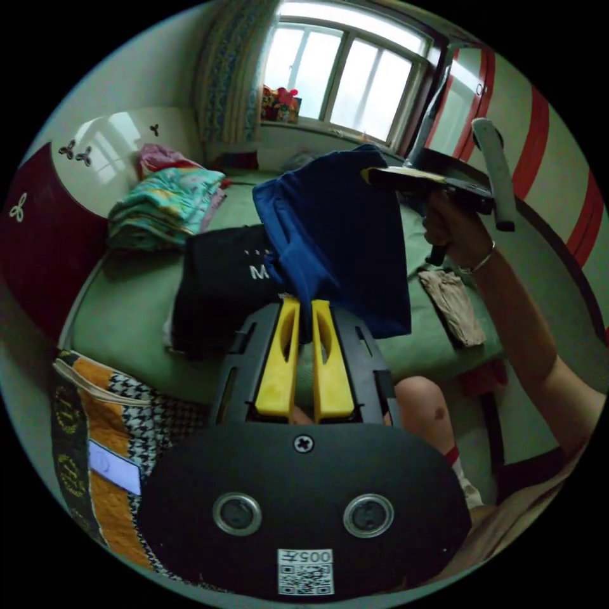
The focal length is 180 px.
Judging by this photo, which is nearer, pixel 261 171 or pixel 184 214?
pixel 184 214

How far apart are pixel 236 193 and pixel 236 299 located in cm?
126.7

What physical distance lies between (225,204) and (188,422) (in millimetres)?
1381

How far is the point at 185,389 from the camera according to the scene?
47.9cm

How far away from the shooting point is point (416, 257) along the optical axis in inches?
45.14

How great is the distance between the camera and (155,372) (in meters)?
0.445

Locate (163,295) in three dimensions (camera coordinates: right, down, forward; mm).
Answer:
(-582, -58, 580)

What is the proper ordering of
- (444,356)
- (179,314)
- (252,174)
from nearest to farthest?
(179,314)
(444,356)
(252,174)

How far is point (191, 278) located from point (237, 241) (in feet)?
0.805

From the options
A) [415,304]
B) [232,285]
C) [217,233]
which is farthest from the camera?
[415,304]

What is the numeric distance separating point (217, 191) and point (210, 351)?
1246 millimetres

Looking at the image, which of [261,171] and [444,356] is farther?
[261,171]

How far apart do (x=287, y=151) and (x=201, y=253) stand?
1.979 meters

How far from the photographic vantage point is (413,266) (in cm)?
105.6

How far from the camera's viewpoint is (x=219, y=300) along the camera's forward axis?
467 mm

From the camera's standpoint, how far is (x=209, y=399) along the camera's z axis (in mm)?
501

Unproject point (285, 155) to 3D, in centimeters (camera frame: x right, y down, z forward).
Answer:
(-26.5, -181.7, 162.6)

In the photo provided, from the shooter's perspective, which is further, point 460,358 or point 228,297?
point 460,358

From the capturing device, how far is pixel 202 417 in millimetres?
663

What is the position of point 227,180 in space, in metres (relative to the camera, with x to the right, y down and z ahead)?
(-0.730, -1.181, 1.275)

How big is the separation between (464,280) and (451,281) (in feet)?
1.097

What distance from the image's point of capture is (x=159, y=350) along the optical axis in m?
0.474

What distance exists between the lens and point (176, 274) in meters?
0.650
